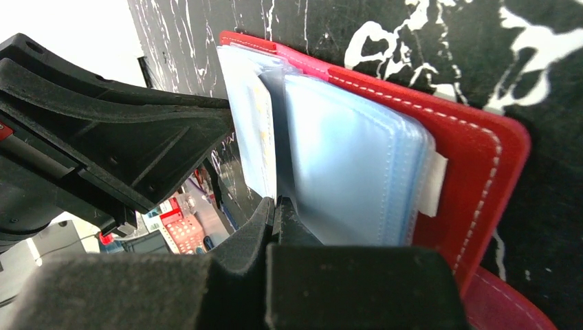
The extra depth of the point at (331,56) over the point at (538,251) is 37 millimetres.
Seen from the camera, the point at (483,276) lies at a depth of 78 millimetres.
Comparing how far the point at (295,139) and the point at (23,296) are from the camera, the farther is the point at (295,139).
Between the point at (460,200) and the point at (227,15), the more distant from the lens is the point at (227,15).
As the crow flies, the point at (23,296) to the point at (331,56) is 97 millimetres.
